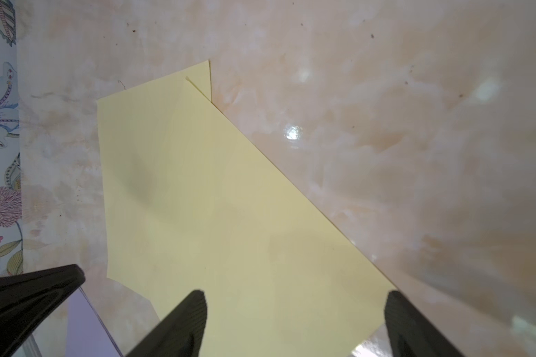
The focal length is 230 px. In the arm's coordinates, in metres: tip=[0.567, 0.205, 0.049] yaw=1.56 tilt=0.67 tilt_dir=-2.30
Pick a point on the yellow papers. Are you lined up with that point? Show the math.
Yellow papers: at (222, 209)
Going straight down, the gripper lands at: (330, 274)
Gap right in the image ≈ -0.083 m
Gap up in the image ≈ 0.025 m
Image right, in the arm's axes = (cos(yaw), sin(yaw)) = (cos(1.56), sin(1.56)) = (0.011, 1.000)
Image up, in the arm's axes = (-sin(yaw), cos(yaw)) = (-1.000, 0.011)
Move = gap right × image right + gap up × image up = -0.083 × (0.011, 1.000) + 0.025 × (-1.000, 0.011) = (-0.026, -0.083) m
Goal = tip + move = (0.567, 0.205) + (-0.026, -0.083) = (0.541, 0.122) m
Distance to move = √((-0.026)² + (-0.083)²) = 0.087 m
Lined up (within 0.02 m)? 0.087 ≥ 0.02, so no
